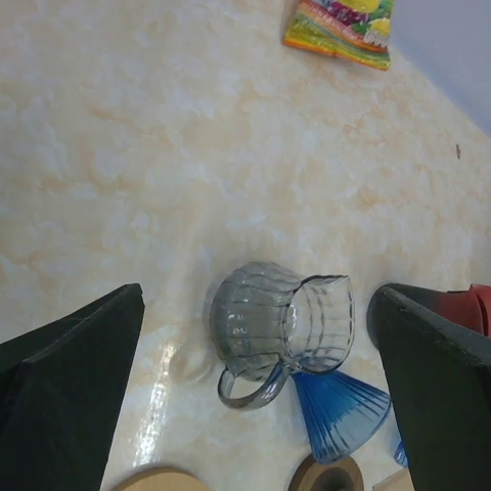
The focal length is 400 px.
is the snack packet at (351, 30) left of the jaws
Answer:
No.
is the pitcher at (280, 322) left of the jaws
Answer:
No.
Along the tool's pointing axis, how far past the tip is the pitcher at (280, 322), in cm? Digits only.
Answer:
6.4
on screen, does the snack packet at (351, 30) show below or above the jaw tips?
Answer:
Above.
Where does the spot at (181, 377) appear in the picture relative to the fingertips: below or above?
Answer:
Below.
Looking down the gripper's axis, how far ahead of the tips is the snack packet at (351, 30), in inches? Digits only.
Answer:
15.7
